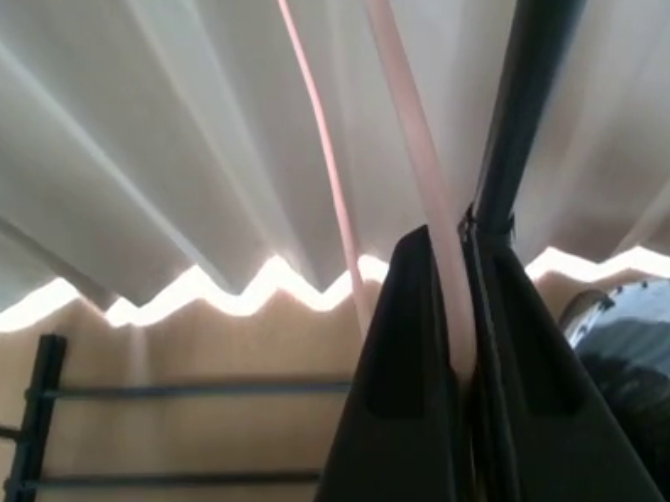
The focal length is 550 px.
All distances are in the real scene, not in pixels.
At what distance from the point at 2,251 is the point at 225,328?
14.48 inches

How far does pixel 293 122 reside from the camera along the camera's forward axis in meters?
0.657

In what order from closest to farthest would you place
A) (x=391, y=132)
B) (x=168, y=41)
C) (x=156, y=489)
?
1. (x=168, y=41)
2. (x=391, y=132)
3. (x=156, y=489)

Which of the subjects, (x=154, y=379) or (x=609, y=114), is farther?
(x=154, y=379)

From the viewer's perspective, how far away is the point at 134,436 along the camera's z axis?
100.2 centimetres

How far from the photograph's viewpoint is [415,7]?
49.8 cm

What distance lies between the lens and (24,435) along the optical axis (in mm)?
1006

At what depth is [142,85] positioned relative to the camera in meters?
0.577

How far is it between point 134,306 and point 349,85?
682 millimetres

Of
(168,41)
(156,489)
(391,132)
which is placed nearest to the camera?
(168,41)

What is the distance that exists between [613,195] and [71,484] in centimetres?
104.9

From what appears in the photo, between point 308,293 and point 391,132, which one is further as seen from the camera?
point 308,293

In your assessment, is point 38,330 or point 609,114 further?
point 38,330

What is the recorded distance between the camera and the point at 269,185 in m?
0.784

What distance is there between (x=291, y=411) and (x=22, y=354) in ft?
1.652

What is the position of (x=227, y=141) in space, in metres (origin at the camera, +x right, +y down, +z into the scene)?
(-0.124, -0.130, 0.679)

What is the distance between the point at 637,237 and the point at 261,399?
76.1 centimetres

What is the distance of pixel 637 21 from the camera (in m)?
0.561

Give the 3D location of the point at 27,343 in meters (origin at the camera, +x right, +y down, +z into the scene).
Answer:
(-0.555, 0.172, 1.077)

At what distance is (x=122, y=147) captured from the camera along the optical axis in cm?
66.8

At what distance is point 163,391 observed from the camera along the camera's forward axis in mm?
1019

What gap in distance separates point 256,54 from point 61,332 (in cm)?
75.9

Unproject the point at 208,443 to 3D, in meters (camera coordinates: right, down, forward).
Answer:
(-0.217, 0.339, 0.986)
